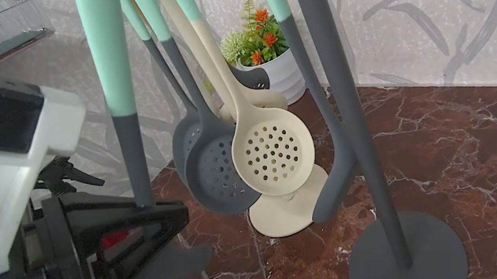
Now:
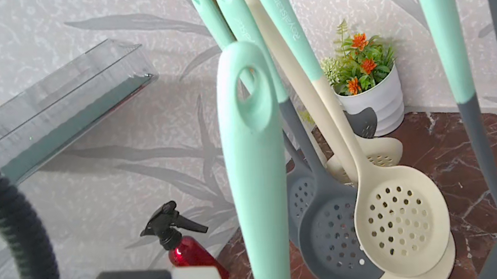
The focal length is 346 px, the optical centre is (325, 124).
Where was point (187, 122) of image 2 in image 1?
[89, 87]
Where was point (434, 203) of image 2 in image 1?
[304, 141]
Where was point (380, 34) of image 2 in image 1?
hidden
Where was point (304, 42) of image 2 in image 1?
out of view
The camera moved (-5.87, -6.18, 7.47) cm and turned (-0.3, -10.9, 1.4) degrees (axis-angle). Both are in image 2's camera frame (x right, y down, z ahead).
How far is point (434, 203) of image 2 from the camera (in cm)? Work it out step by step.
In image 1: (304, 141)
Lens distortion: small, but non-square pixels can throw off triangulation
Depth by eye ≈ 36.9 cm
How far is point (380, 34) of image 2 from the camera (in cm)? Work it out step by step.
In image 1: hidden, so can't triangulate
Depth by eye ≈ 68.0 cm
